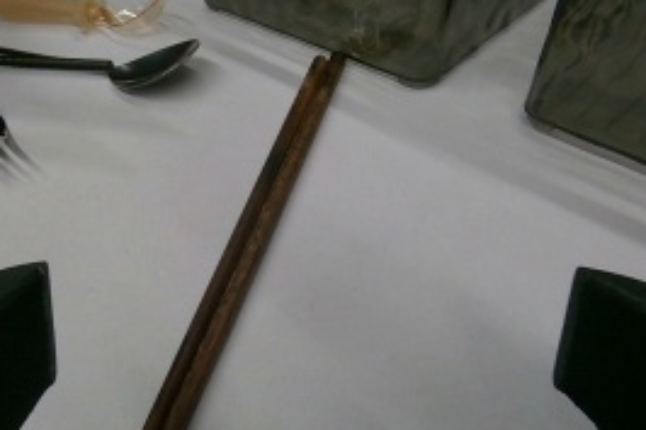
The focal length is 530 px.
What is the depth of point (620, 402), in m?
0.08
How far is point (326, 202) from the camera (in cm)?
18.7
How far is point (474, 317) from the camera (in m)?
0.15
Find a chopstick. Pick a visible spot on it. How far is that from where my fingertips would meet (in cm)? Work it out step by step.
Where the fingertips would meet: pixel (291, 271), depth ≈ 11.2 cm
Chopstick: pixel (295, 149), depth ≈ 20.3 cm
Ahead = object depth − fingertip depth = 20.3 − 11.2 = 9.1 cm
Right of the fingertips ≈ 0.9 cm
Down from the fingertips ≈ -4.2 cm
Total distance = √(ahead² + right² + down²) = √(9.1² + 0.9² + (-4.2)²) = 10.1 cm
